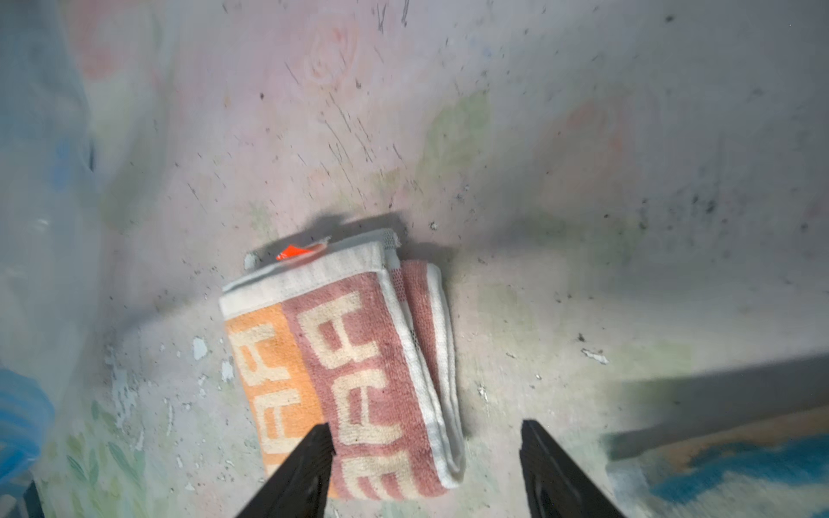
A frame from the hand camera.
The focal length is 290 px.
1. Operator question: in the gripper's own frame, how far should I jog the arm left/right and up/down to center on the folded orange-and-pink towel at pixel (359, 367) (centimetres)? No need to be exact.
left 3 centimetres; down 3 centimetres
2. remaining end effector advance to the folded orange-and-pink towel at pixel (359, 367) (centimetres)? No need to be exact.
6 centimetres
